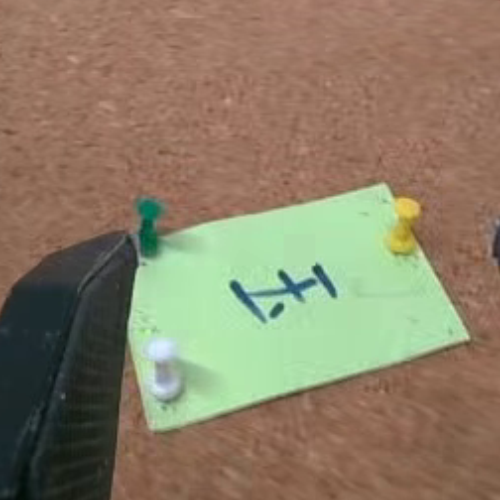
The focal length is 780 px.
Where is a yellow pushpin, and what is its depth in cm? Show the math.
Location: (403, 221)
Endpoints: (400, 255), (407, 198)
Size in the image = √((407 − 400)² + (255 − 198)²) = 57 px
Actual size ≈ 1.5 cm
Depth = focal length × actual size / size in the image = 780 × 1.5 / 57 = 20.5 cm
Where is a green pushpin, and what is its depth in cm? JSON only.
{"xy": [147, 221], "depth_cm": 19.2}
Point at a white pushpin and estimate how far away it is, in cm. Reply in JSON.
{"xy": [163, 368], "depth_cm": 16.8}
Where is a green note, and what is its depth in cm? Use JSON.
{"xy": [290, 298], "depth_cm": 18.8}
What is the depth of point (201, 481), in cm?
16.0
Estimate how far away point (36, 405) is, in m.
0.065
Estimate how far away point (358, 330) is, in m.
0.183
